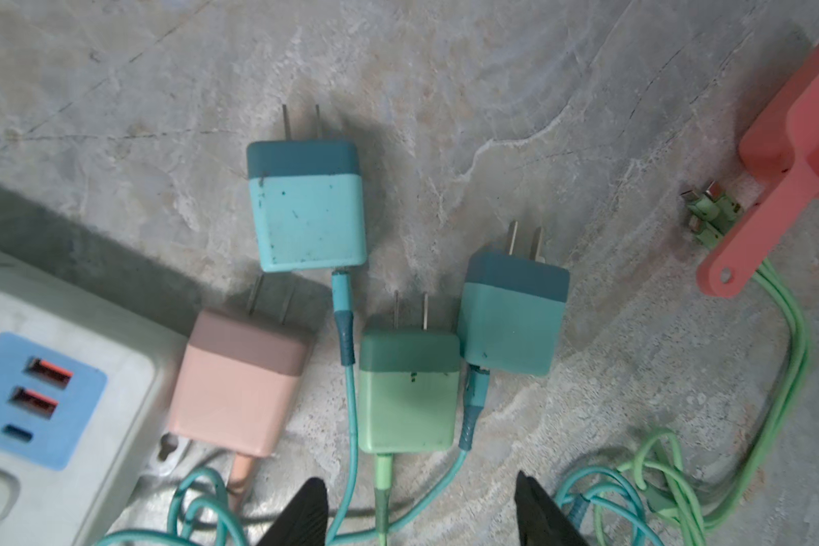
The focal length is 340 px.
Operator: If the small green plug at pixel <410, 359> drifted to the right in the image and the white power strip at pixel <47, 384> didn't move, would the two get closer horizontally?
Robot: no
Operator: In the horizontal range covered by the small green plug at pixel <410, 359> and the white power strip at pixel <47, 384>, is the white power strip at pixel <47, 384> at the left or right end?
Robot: left
